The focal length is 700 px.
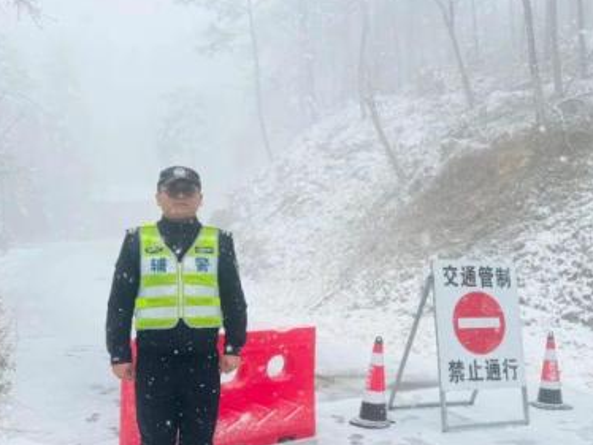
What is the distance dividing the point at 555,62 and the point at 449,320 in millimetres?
17661

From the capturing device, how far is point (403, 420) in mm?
7154

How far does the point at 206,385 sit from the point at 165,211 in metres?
1.12

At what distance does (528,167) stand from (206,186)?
207 feet

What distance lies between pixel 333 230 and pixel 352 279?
20.7 ft

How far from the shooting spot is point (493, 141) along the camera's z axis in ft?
63.4

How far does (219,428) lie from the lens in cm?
601

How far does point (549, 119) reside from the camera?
61.2 ft

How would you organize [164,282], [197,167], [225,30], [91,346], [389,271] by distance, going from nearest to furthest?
[164,282] < [91,346] < [389,271] < [225,30] < [197,167]

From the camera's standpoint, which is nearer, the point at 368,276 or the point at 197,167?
the point at 368,276

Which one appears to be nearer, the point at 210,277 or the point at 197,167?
the point at 210,277

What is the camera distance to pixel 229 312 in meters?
4.58

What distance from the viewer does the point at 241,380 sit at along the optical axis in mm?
6218

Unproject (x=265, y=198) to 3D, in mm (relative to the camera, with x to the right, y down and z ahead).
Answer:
(-1396, -1093, 32971)

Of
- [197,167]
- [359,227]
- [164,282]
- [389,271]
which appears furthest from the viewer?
[197,167]

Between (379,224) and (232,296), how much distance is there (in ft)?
56.0

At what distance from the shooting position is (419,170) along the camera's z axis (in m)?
22.7

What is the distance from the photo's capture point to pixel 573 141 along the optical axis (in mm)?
16806

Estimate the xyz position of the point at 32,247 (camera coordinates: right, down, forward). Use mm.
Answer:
(-16967, 1696, 47699)

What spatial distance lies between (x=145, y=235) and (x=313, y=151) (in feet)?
98.4

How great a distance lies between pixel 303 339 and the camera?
6460mm

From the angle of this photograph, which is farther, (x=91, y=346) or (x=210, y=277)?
(x=91, y=346)

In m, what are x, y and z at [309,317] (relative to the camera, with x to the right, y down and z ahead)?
(0.33, 2.28, 16.73)
